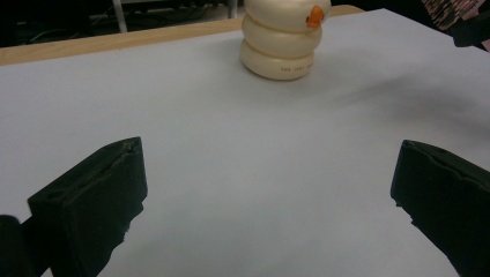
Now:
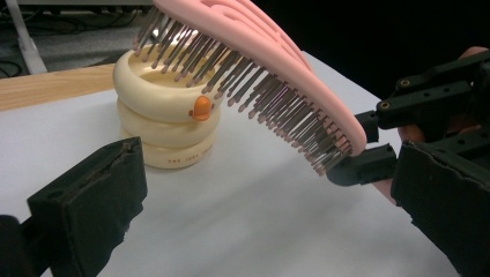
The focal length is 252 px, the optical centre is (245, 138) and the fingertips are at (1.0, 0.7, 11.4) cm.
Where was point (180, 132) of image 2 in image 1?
[295, 40]
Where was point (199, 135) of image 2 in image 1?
[307, 47]
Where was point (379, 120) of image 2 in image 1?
out of view
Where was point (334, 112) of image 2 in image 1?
out of view
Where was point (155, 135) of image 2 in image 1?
[275, 44]
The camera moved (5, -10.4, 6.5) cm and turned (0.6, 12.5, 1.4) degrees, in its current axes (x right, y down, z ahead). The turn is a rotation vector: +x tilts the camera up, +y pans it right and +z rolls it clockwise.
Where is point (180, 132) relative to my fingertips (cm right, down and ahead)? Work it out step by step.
In image 1: (295, 40)
Lens distortion: small
Without the rotation = (295, 40) rotated by (-0.6, -12.5, -1.4) degrees = (237, 44)
Parallax in y = 44 - 132 = -88 px
Pixels from centre = 44 - 138 = -94 px
Depth = (focal length × move down - pixels from centre × move ahead) / parallax = (252 × (-10.4) - (-94) × 6.5) / (-88) = (-2620.8 - (-611)) / (-88) = -2009.8 / (-88) = 22.8 cm
Right of the camera = (x - centre x) × depth / focal length = (180 - 245) × 22.8 / 252 = -5.9 cm
Down from the camera = (y - centre y) × depth / focal length = (132 - 138) × 22.8 / 252 = -0.5 cm
Offset = (right, down, depth) - fingertips = (-5.9, -0.5, 22.8) - (1.0, 0.7, 11.4) = (-6.9, -1.2, 11.4) cm
If I closed now, would that point be between the fingertips? no
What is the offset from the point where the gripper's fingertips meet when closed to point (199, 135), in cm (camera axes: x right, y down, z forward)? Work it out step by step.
In image 1: (307, 47)
Lens distortion: small
Without the rotation = (307, 47) rotated by (-0.6, -12.5, -1.4) degrees = (249, 52)
Parallax in y = 52 - 135 = -83 px
Pixels from centre = 52 - 138 = -86 px
Depth = (focal length × move down - pixels from centre × move ahead) / parallax = (252 × (-10.4) - (-86) × 6.5) / (-83) = (-2620.8 - (-559)) / (-83) = -2061.8 / (-83) = 24.8 cm
Right of the camera = (x - centre x) × depth / focal length = (199 - 245) × 24.8 / 252 = -4.5 cm
Down from the camera = (y - centre y) × depth / focal length = (135 - 138) × 24.8 / 252 = -0.3 cm
Offset = (right, down, depth) - fingertips = (-4.5, -0.3, 24.8) - (1.0, 0.7, 11.4) = (-5.5, -1.0, 13.4) cm
If I closed now, would that point be between the fingertips? no
